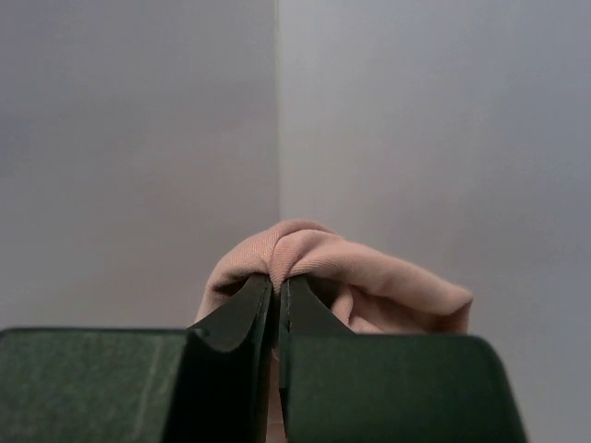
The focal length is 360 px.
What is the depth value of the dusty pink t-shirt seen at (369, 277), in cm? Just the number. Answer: 12.6
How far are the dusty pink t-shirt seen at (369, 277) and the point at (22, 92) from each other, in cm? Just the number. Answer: 31.5
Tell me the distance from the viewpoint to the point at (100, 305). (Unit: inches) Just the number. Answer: 16.4
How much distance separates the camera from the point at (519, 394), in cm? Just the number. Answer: 30.4
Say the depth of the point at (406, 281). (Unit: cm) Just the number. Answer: 13.0
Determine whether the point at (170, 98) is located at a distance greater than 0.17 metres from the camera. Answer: Yes
